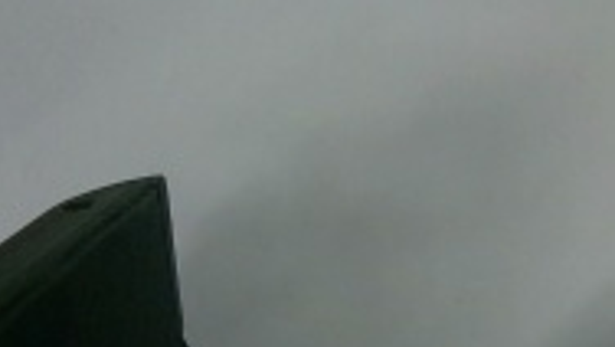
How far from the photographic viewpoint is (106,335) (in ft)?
0.261

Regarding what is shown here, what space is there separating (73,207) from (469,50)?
0.350ft

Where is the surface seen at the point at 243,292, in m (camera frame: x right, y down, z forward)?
(-0.012, 0.024, 0.148)

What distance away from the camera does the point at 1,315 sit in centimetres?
6.8

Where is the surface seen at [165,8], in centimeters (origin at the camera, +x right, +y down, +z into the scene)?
(-3.3, -4.0, 18.3)

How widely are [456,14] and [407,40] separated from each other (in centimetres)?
1.4

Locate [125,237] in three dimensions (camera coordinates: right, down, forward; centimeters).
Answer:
(-1.9, 0.7, 8.3)

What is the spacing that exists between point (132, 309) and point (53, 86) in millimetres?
107

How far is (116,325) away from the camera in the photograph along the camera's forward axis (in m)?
0.081

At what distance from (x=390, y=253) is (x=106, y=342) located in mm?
77

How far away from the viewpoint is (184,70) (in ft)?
0.573

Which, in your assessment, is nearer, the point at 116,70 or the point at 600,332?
the point at 600,332

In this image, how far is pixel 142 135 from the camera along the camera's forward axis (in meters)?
0.168

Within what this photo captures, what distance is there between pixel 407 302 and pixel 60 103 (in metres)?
0.091

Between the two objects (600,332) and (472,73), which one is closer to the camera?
(600,332)

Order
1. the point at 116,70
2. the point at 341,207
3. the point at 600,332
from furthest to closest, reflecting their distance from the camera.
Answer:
the point at 116,70 → the point at 341,207 → the point at 600,332

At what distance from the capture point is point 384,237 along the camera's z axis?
0.149m

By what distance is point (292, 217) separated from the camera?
0.154 meters

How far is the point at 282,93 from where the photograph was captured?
6.61 inches

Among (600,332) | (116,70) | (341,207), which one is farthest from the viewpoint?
(116,70)

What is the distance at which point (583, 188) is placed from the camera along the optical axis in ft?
0.480

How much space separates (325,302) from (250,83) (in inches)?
2.19
